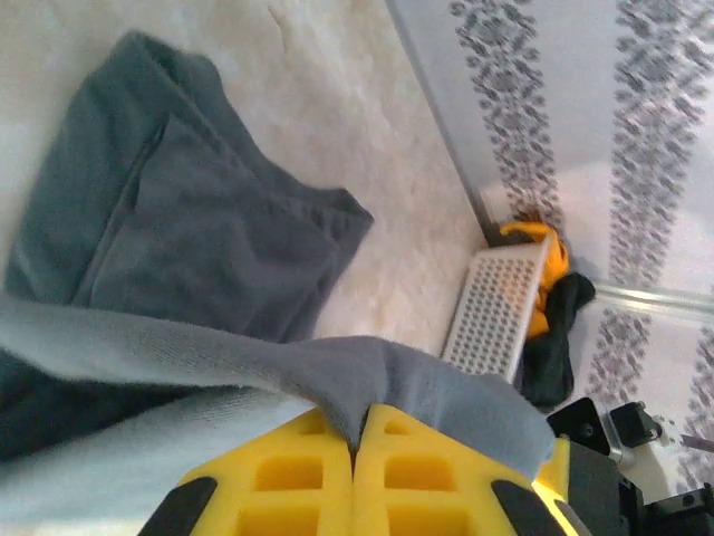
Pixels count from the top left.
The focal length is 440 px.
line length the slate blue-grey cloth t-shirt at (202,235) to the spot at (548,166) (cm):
44.8
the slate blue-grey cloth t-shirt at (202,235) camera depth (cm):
25.5
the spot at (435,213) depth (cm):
52.5
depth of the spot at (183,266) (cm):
24.8
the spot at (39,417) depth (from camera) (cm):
19.5
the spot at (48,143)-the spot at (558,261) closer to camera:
spot at (48,143)
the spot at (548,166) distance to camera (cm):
53.8
